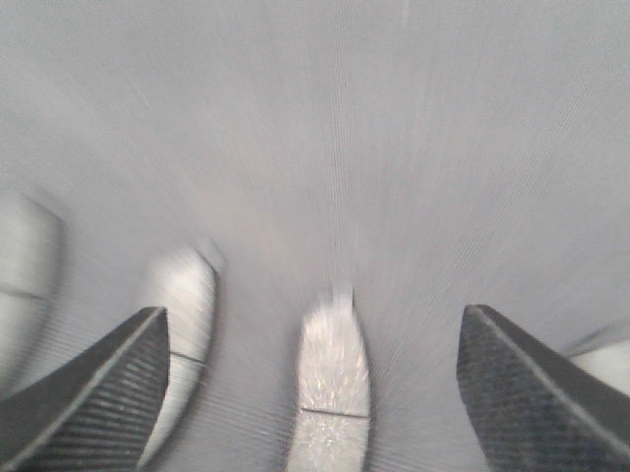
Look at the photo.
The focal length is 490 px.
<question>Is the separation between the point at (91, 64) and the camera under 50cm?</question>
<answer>Yep.</answer>
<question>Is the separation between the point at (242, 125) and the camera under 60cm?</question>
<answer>Yep.</answer>
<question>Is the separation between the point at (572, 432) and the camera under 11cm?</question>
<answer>Yep.</answer>
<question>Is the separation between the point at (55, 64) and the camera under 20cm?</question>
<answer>Nope.</answer>
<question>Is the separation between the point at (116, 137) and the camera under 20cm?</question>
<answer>Nope.</answer>
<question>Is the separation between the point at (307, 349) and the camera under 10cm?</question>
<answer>Nope.</answer>
